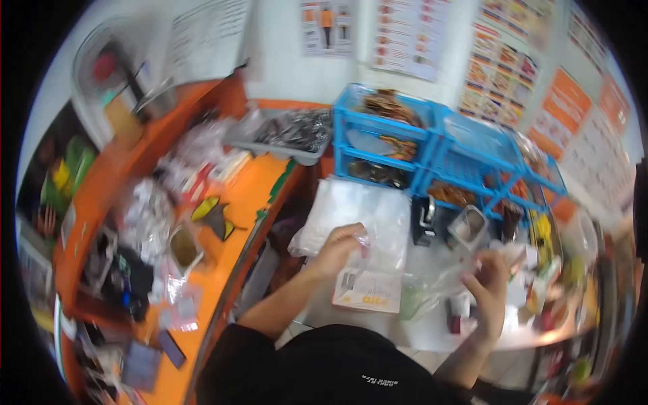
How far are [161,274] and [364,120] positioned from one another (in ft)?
3.02

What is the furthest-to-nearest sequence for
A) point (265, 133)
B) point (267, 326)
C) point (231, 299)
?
point (265, 133), point (231, 299), point (267, 326)

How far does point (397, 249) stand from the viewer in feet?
1.95

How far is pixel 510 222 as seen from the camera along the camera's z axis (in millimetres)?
627

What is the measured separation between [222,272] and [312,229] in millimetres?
349

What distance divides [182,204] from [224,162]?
0.832 feet

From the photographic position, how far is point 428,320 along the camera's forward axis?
525mm

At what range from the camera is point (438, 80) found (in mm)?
504

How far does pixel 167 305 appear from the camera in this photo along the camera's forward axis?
530mm

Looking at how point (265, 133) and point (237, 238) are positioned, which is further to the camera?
point (265, 133)

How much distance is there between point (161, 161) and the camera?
604 mm

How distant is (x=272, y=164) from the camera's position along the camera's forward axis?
86.3 centimetres

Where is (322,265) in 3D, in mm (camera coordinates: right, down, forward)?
(-20, 89, 330)

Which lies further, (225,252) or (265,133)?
(265,133)

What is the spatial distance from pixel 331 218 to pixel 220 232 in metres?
0.41

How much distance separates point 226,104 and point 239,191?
0.57m

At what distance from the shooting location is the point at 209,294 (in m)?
0.56

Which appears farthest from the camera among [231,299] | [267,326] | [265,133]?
[265,133]

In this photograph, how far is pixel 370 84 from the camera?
58.9cm

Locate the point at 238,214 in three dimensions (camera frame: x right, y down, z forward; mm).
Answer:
(-358, 15, 719)

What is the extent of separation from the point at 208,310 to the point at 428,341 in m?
0.71

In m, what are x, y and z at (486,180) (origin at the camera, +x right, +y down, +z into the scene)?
(0.592, -0.118, 0.646)

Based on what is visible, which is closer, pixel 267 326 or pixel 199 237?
pixel 267 326
